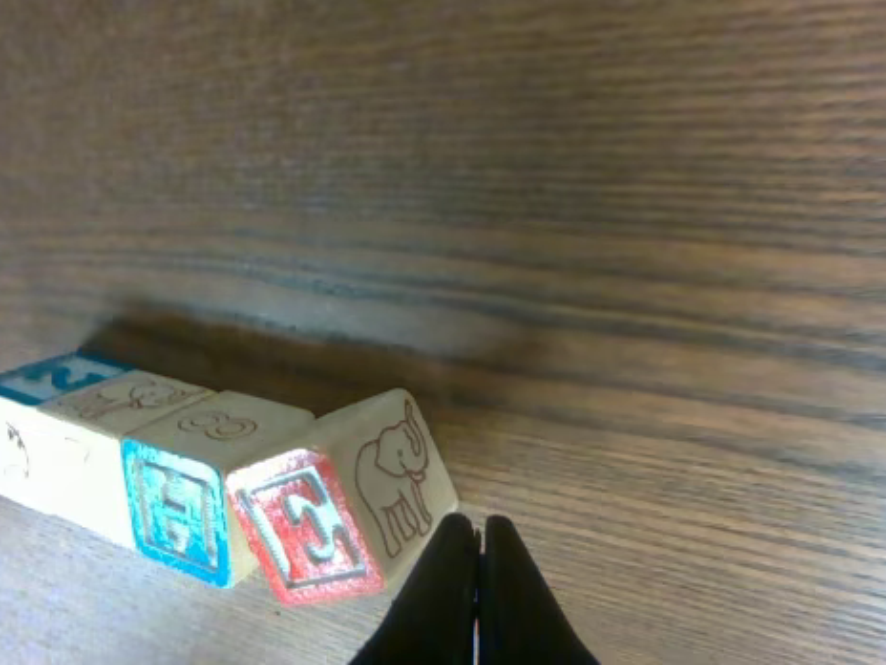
I'm aiming for the blue block at pixel x=176, y=492: left or right from here? Tell me briefly.
It's left for the blue block at pixel x=176, y=492.

Measured only along the gripper's pointing direction, how far away from the fingertips is the blue block at pixel x=176, y=492, in millimetres? Tell me briefly.
Roughly 30 millimeters.

